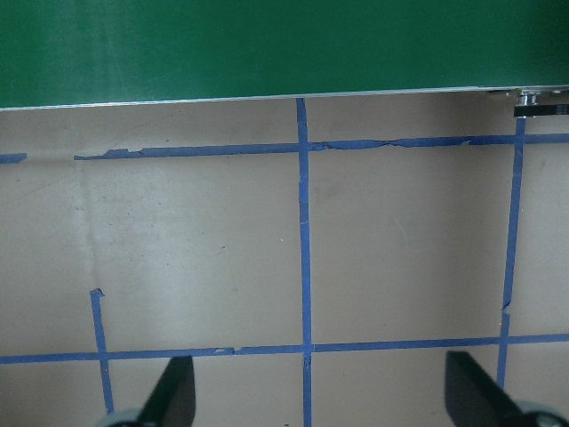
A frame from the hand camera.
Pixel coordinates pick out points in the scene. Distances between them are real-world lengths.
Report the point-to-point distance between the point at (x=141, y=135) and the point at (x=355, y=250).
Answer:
28.5 cm
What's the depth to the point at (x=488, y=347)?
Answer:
That's 53.2 cm.
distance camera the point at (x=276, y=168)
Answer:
I'd say 48.3 cm.
